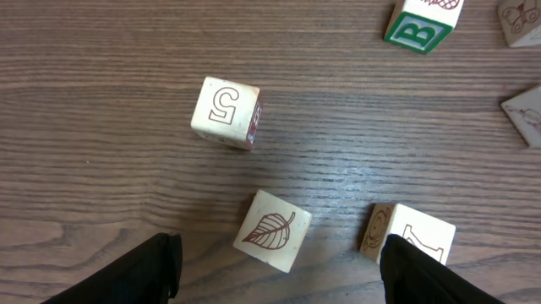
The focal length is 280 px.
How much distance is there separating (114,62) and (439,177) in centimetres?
22.3

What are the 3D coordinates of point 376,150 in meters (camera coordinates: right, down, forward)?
(0.064, -0.001, 0.168)

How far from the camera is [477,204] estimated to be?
0.524 feet

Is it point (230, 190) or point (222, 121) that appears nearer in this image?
point (222, 121)

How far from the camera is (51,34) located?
19.2 centimetres

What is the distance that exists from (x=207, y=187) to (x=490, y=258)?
0.553ft

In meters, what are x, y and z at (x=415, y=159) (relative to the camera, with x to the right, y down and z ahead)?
(0.087, 0.004, 0.166)

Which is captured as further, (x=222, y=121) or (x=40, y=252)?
(x=40, y=252)

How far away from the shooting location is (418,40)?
167 mm

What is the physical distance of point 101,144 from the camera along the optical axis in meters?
0.175

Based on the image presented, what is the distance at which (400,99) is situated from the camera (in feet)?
0.569

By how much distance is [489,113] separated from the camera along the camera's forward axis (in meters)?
0.170

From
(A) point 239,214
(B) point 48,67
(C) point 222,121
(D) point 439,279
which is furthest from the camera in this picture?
(B) point 48,67

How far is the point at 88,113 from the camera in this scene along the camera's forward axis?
7.07 inches

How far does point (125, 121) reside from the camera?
178mm

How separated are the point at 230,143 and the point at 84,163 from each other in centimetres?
9.5

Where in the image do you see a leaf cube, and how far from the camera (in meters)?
(272, 230), 0.132 meters

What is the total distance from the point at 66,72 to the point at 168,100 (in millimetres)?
76
